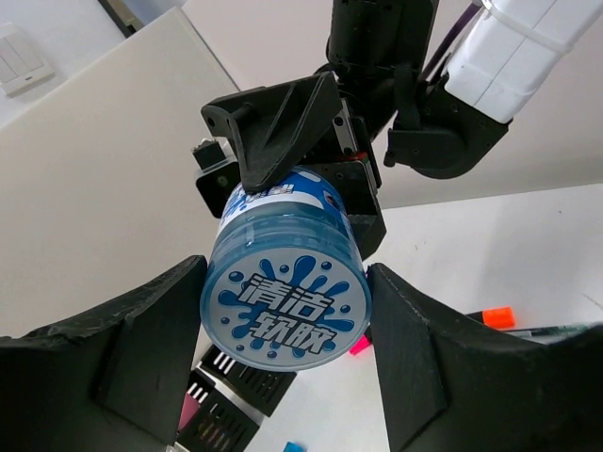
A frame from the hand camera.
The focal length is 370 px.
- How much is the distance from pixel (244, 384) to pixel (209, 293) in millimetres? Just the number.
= 430
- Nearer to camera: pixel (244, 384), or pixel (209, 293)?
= pixel (209, 293)
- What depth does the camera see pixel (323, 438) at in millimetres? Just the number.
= 467
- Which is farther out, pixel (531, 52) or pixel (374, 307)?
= pixel (531, 52)
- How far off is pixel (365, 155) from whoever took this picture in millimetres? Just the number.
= 225
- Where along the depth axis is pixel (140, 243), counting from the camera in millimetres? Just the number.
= 675
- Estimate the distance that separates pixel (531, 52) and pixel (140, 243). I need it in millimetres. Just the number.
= 641
